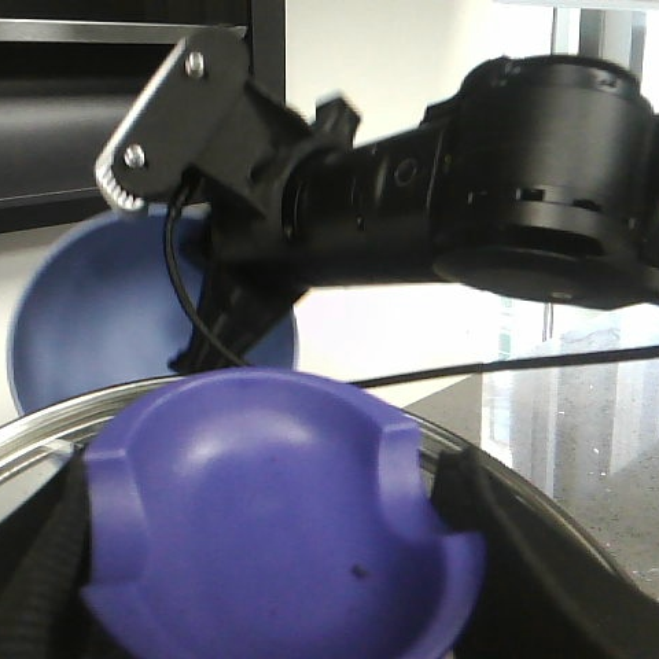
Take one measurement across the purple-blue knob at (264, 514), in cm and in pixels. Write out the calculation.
True size ≈ 5.3 cm
Edges: (91, 514), (437, 514)
Size in pixels = 437 − 91 = 346 px
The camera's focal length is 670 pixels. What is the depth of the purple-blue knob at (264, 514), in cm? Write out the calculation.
Distance = focal length × true size ÷ size in pixels = 670 × 5.3 ÷ 346 = 10.3 cm
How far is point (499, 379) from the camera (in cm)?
90.7
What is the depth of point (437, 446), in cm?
18.4
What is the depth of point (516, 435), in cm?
76.6
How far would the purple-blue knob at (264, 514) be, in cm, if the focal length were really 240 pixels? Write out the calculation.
Distance = focal length × true size ÷ size in pixels = 240 × 5.3 ÷ 346 = 3.7 cm
